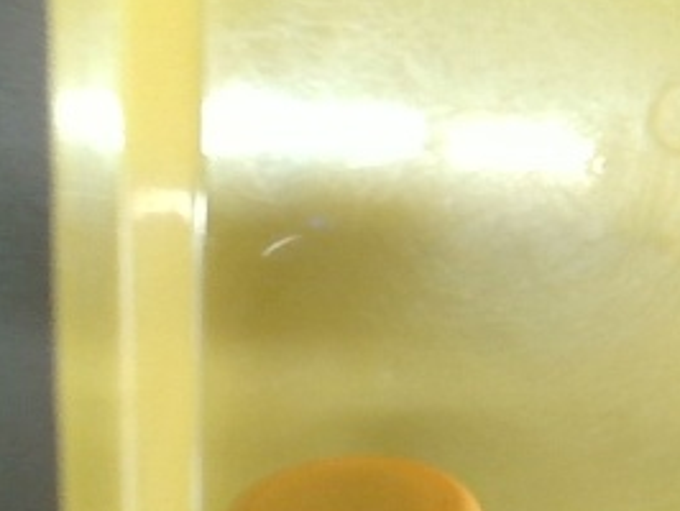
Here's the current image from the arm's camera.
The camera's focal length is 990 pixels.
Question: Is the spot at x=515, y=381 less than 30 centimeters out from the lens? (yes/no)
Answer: Yes.

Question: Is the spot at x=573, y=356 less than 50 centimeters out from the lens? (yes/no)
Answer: Yes.

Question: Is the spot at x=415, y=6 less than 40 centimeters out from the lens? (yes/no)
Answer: Yes.

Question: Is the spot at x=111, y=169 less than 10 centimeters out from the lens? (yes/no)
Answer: No.

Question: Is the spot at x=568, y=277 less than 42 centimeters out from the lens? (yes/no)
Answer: Yes.

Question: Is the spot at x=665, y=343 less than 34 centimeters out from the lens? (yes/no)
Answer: Yes.

